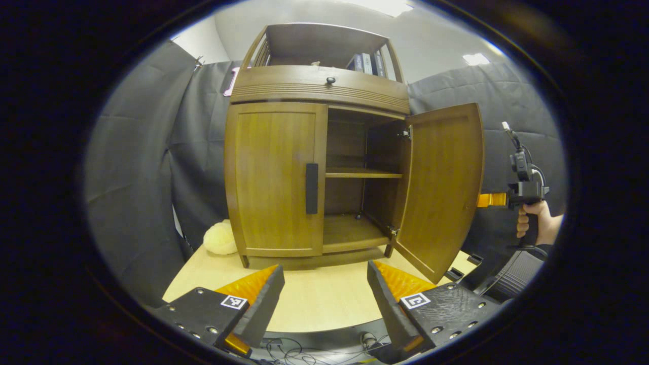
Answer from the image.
Find the real distance, not the image one, between the point at (245, 295) and the counter near (309, 299).
=> 44.3 cm
How far away from the viewer does the counter near (309, 299) sit?
=> 38.5 cm
How far off is the point at (393, 159) from whoever took this picture?
=> 59.2 cm
Tell me the distance from the viewpoint to the point at (243, 177).
=> 42.0 cm
Say whether the point at (245, 295) is located less than 20 cm from the camera that shot this.
=> Yes
